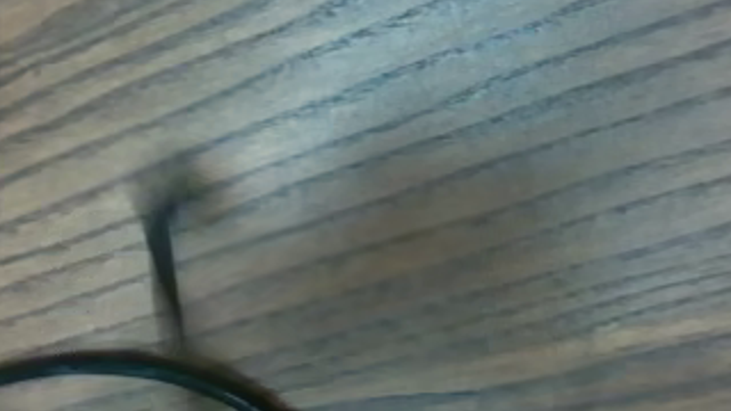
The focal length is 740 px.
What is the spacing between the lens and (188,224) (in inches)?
6.77

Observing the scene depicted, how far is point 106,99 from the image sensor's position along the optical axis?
6.77 inches

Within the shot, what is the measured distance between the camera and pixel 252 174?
170mm

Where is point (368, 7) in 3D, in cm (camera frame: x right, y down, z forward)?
(0.1, -4.5, 16.6)

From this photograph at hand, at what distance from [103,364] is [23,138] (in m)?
0.058

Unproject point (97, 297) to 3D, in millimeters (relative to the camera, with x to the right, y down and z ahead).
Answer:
(-64, 22, 175)

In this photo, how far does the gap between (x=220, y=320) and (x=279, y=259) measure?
20mm

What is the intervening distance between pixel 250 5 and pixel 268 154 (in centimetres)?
3.5

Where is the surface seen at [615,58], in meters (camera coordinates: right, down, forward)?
(0.054, -0.032, 0.162)

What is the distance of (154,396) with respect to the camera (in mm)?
175

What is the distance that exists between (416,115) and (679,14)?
0.060m

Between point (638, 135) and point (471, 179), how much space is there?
3.7cm

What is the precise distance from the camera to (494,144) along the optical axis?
0.542 feet

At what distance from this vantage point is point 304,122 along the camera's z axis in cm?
16.8

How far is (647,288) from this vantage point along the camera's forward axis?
16.4 cm

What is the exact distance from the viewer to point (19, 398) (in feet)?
0.582

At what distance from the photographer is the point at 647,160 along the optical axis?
0.533ft
